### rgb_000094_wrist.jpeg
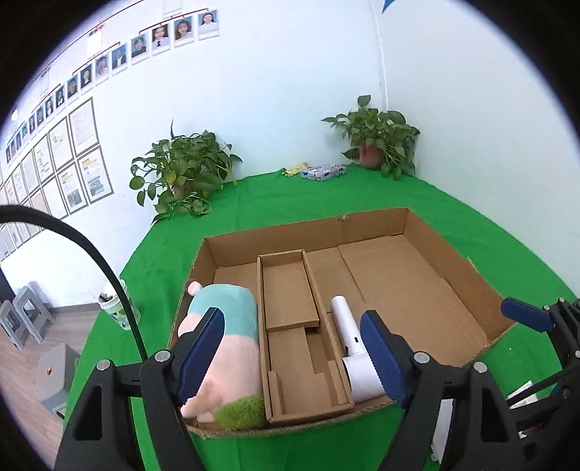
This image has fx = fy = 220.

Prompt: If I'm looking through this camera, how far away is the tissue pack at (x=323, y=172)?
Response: 92.6 cm

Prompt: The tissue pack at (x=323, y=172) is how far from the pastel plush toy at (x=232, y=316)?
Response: 82.7 cm

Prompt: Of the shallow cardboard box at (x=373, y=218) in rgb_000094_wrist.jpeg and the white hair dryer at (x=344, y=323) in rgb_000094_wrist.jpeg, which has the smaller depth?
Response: the white hair dryer

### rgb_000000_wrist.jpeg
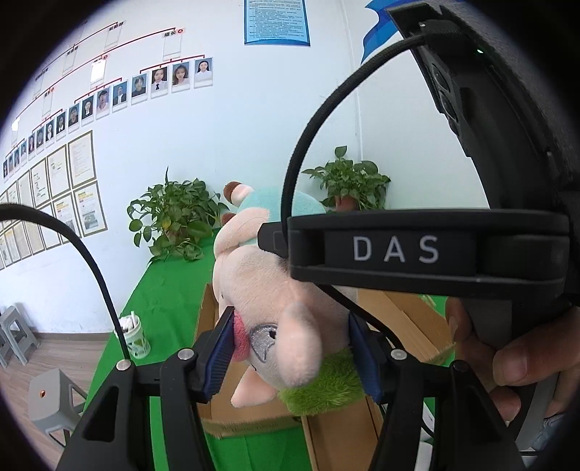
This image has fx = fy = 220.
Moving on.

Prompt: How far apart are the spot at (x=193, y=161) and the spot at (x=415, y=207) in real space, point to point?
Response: 116.8 cm

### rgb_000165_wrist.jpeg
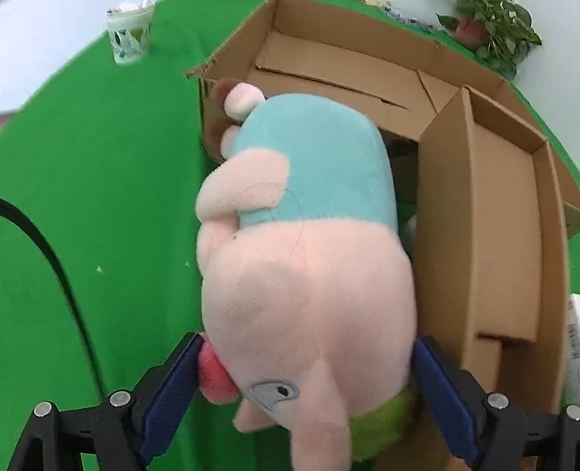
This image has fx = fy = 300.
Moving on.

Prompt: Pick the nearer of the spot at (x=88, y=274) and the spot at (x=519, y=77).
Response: the spot at (x=88, y=274)

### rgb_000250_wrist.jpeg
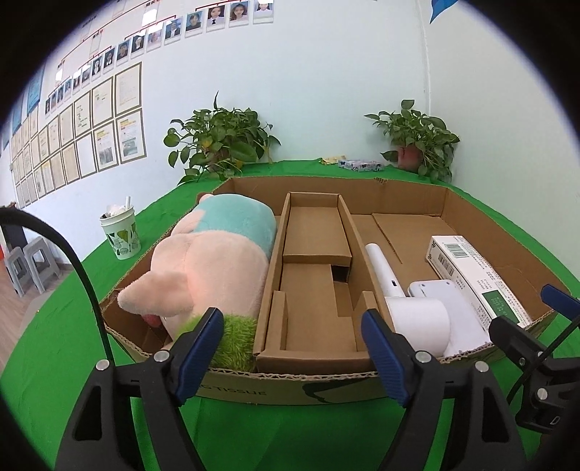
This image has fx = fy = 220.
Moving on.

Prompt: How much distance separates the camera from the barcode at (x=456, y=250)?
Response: 22.8 cm

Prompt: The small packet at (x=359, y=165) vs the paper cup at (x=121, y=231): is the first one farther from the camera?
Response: yes

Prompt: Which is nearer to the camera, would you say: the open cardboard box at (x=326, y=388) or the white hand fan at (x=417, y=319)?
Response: the open cardboard box

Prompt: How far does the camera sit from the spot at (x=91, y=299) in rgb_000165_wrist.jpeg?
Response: 16.0 cm

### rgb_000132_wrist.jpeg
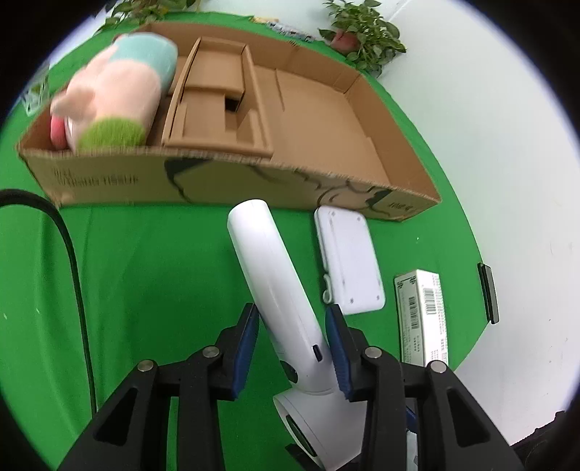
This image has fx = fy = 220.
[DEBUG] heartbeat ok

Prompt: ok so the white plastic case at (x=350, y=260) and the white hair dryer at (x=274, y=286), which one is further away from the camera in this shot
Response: the white plastic case

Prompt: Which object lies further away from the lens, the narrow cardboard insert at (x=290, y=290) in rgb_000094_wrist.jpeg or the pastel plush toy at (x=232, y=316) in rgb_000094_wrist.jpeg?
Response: the narrow cardboard insert

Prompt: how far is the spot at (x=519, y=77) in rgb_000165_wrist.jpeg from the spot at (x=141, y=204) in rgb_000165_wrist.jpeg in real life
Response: 119.5 cm

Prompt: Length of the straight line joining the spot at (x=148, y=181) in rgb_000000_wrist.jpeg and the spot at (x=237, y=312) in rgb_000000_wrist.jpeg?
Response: 129.6 cm

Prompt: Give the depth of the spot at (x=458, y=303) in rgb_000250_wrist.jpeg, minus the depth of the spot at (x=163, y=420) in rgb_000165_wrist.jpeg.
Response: 10.6 cm

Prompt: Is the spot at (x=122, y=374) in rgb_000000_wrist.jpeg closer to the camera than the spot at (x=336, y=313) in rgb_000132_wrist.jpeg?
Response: yes

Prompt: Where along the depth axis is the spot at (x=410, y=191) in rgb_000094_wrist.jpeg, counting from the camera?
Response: 75.7 cm

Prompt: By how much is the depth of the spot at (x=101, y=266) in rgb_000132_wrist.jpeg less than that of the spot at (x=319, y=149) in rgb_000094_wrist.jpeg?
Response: 98.9 cm

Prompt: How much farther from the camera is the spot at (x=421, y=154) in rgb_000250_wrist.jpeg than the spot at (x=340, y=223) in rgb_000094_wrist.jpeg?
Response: 39.1 cm

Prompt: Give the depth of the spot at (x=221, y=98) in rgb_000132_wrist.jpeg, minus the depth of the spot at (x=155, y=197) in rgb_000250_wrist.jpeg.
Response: -99.9 cm

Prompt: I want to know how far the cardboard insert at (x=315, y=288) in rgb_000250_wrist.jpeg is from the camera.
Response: 19.5 cm

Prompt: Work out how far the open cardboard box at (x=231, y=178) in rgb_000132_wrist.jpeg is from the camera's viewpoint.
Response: 15.2 cm

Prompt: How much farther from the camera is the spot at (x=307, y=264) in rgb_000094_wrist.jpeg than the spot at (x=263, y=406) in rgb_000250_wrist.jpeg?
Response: 21.5 cm

